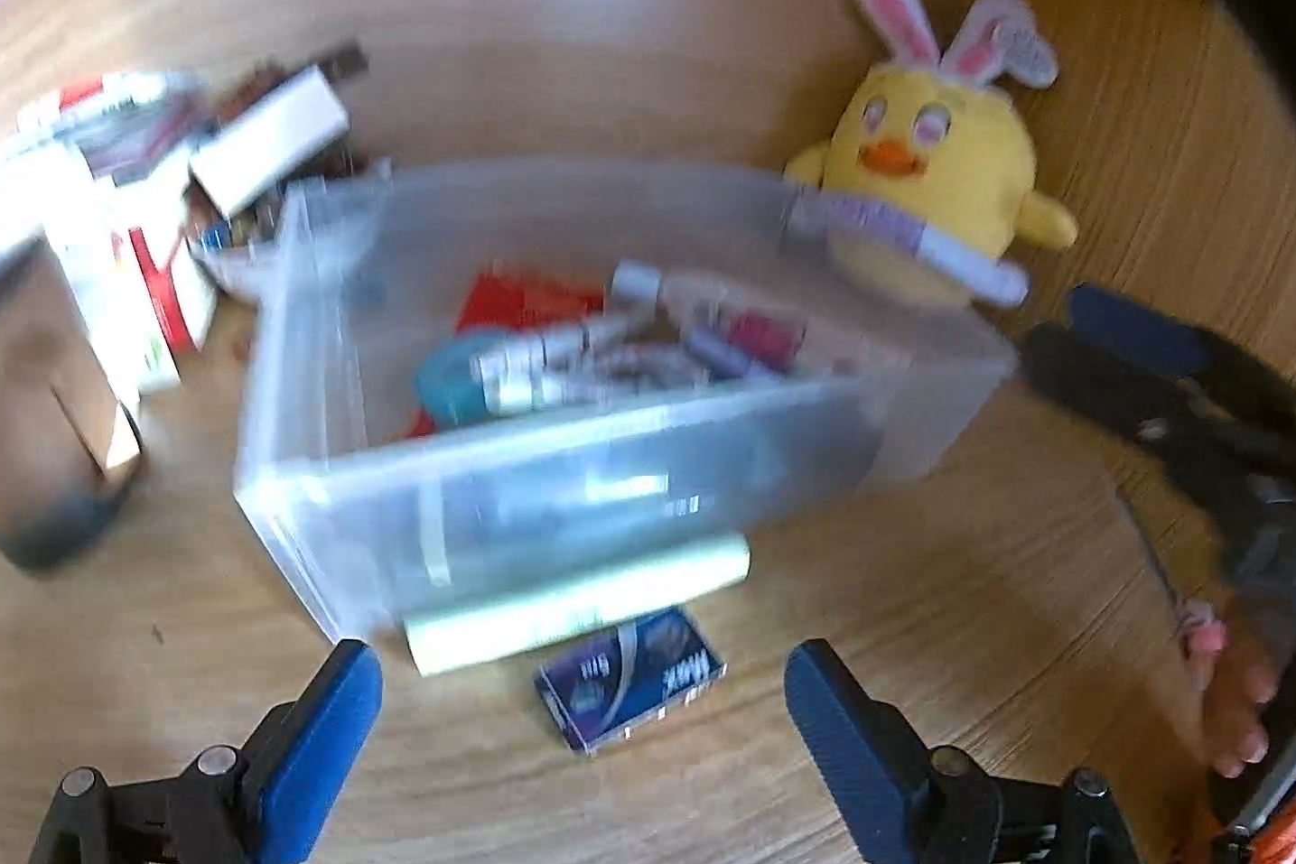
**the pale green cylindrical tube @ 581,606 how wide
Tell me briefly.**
About 0.017 m.

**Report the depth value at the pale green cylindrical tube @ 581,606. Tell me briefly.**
Looks like 0.155 m.

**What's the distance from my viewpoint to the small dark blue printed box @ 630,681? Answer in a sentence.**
I'd estimate 0.149 m.

